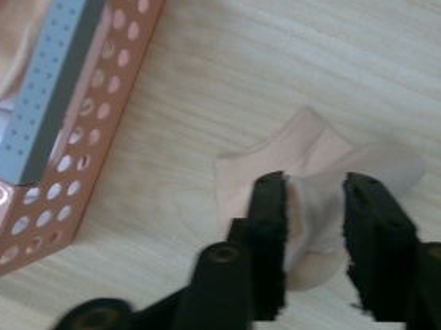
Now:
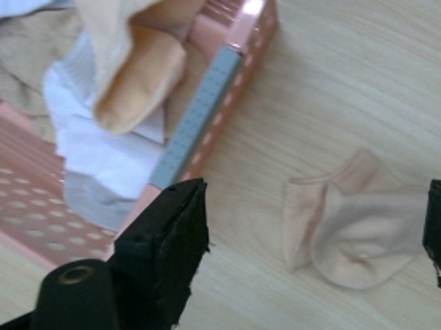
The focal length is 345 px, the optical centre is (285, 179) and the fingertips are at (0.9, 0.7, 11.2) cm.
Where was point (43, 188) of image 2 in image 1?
out of view
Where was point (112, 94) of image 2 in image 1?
out of view
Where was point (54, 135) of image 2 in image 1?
out of view
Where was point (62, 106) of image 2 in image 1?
out of view
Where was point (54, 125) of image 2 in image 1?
out of view
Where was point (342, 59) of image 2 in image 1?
out of view
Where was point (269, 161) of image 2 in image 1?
[192, 132]
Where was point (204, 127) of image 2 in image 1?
[75, 93]
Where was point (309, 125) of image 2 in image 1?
[235, 82]
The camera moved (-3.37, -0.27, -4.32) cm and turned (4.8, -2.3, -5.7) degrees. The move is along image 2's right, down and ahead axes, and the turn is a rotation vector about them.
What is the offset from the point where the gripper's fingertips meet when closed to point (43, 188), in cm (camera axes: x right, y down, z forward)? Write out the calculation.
Same point in image 1: out of view, so can't triangulate
Estimated depth: about 24.9 cm
Right of the camera: about -17.7 cm
Down from the camera: about 0.7 cm
From the fingertips = (right, down, depth) - fingertips = (-17.7, 0.7, 24.9) - (0.9, 0.7, 11.2) = (-18.6, 0.0, 13.7) cm
Between the fingers? no
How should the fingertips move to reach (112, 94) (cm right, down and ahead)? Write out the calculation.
Same point in image 1: out of view, so can't triangulate
Estimated depth: about 21.7 cm
Right of the camera = (x - centre x) * depth / focal length = (112 - 285) * 21.7 / 345 = -10.9 cm
Down from the camera = (y - centre y) * depth / focal length = (94 - 179) * 21.7 / 345 = -5.3 cm
From the fingertips = (right, down, depth) - fingertips = (-10.9, -5.3, 21.7) - (0.9, 0.7, 11.2) = (-11.8, -6.0, 10.5) cm
Between the fingers? no
